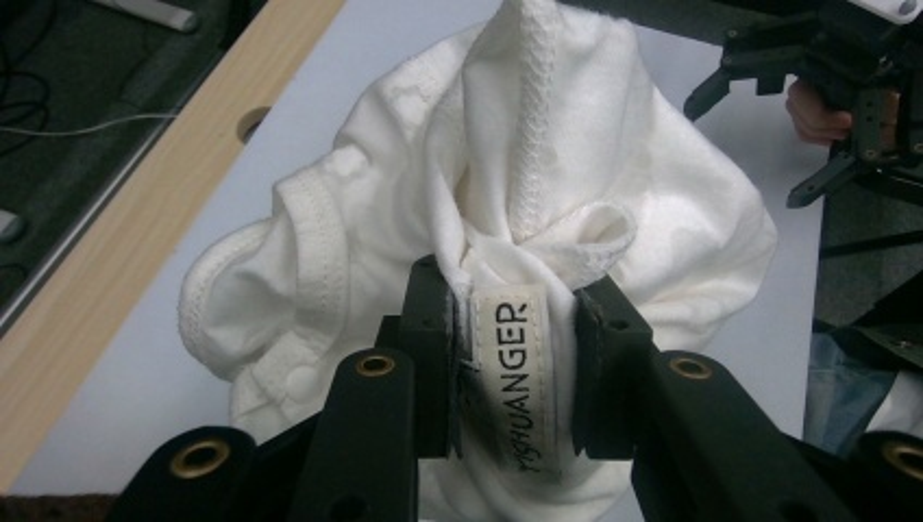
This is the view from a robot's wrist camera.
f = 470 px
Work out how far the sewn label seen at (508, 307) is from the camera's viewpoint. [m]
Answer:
0.083
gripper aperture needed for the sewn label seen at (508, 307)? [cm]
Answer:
1.3
